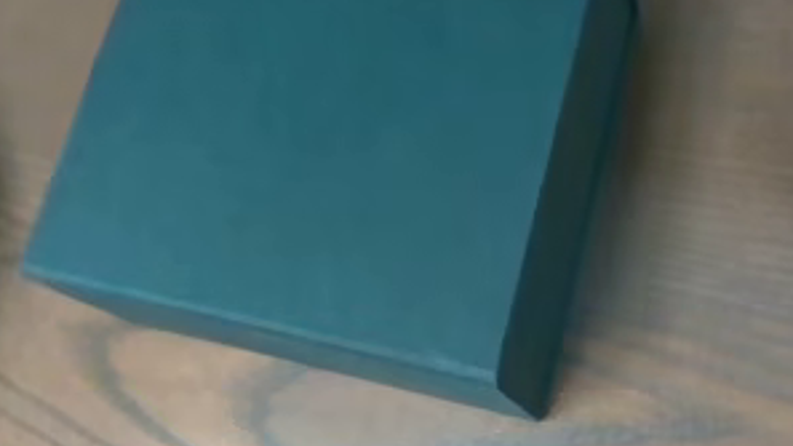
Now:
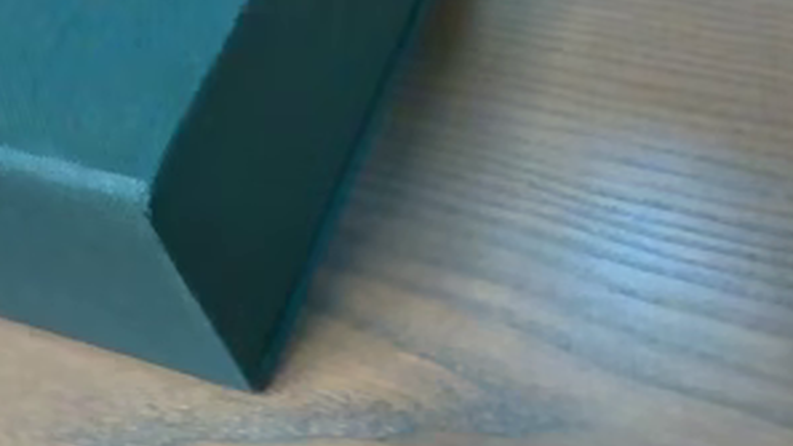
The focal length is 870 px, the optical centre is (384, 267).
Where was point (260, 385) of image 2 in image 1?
[540, 416]
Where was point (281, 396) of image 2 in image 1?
[555, 421]
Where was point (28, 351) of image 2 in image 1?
[395, 401]
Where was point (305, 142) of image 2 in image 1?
[554, 281]
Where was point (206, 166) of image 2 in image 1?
[514, 343]
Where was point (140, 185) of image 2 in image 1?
[491, 373]
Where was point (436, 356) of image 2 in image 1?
[649, 390]
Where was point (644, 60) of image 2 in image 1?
[778, 155]
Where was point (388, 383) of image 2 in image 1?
[620, 410]
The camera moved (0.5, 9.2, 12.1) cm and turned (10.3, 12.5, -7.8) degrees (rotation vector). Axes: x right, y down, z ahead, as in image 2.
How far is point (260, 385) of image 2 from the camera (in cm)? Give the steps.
Match in image 1: (540, 416)
Lens distortion: small
Without the rotation = (540, 416) rotated by (-10.3, -12.5, 7.8) degrees = (318, 589)
Parallax in y = 589 - 385 = 204 px
Pixels from centre = 589 - 267 = 322 px
Depth = (focal length * move down - pixels from centre * move ahead) / parallax = (870 * 9.2 - 322 * 12.1) / 204 = (8004 - 3896.2) / 204 = 4107.8 / 204 = 20.1 cm
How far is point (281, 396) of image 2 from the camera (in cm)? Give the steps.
Match in image 1: (555, 421)
Lens distortion: small
Without the rotation = (555, 421) rotated by (-10.3, -12.5, 7.8) degrees = (333, 595)
Parallax in y = 595 - 396 = 199 px
Pixels from centre = 595 - 267 = 328 px
Depth = (focal length * move down - pixels from centre * move ahead) / parallax = (870 * 9.2 - 328 * 12.1) / 199 = (8004 - 3968.8) / 199 = 4035.2 / 199 = 20.3 cm
